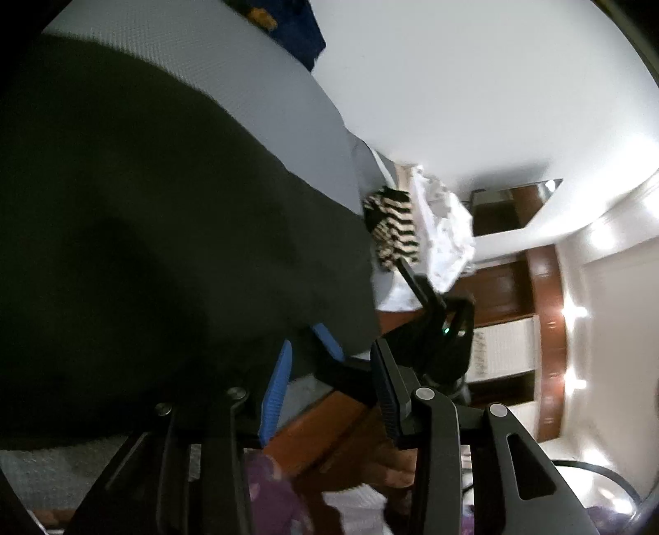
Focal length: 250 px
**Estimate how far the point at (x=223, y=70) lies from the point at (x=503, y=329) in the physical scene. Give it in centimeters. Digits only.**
437.1

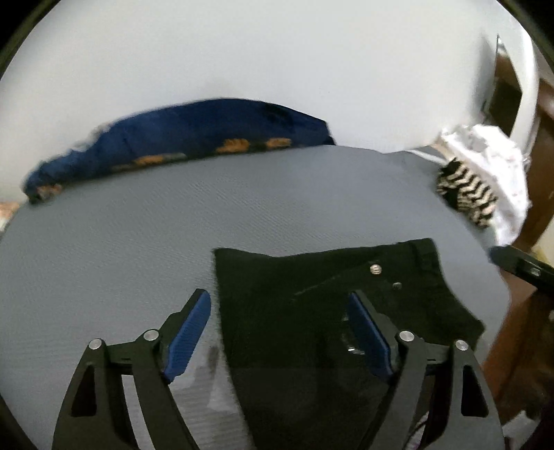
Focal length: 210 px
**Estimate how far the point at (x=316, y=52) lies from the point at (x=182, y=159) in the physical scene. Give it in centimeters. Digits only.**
42.6

